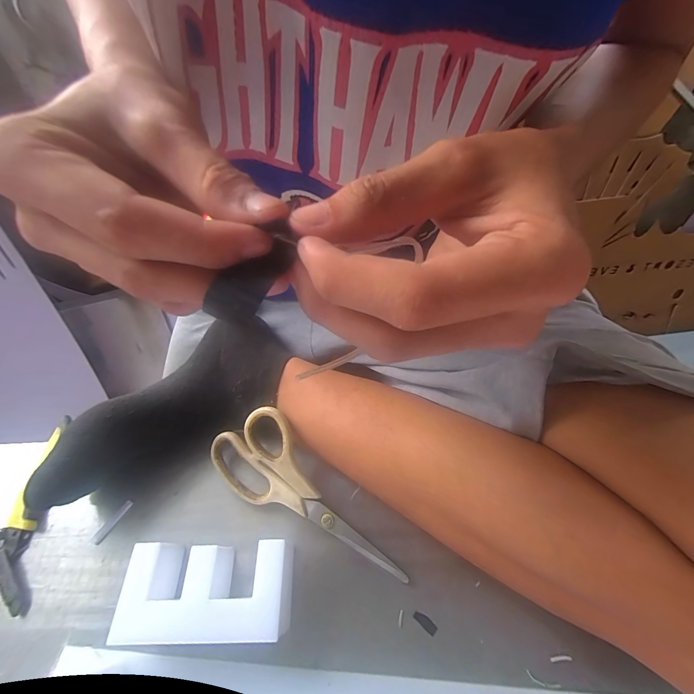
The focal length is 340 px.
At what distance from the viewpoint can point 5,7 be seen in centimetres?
54.5

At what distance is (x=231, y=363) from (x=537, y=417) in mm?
251

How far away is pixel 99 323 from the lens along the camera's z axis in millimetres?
1001

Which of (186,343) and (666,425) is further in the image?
(186,343)

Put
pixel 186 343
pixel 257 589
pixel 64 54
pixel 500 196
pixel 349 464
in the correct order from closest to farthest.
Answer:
pixel 500 196, pixel 257 589, pixel 349 464, pixel 186 343, pixel 64 54

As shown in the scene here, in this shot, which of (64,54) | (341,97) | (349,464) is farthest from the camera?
(64,54)

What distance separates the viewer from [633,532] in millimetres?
174

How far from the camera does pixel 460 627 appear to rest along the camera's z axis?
239 mm

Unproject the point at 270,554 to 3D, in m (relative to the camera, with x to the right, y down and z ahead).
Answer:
(-0.054, 0.145, 0.234)

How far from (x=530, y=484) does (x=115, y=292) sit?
1.199 meters

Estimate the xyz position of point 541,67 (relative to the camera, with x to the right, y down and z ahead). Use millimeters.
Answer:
(90, -129, 155)

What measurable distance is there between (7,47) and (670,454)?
1015mm

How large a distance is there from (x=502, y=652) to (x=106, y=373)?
116.9cm

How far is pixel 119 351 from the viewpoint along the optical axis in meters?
1.029

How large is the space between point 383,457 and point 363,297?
18.5cm

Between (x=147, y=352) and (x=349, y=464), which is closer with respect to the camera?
(x=349, y=464)

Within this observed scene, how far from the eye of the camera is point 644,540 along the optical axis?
17.2 centimetres

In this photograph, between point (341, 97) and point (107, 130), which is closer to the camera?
point (107, 130)

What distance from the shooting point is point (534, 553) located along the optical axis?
0.628ft

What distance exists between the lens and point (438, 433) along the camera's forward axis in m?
0.239

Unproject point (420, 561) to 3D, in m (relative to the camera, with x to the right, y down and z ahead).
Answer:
(0.057, 0.166, 0.260)

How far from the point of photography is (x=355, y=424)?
10.52 inches

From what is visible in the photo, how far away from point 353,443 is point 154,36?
0.886 ft
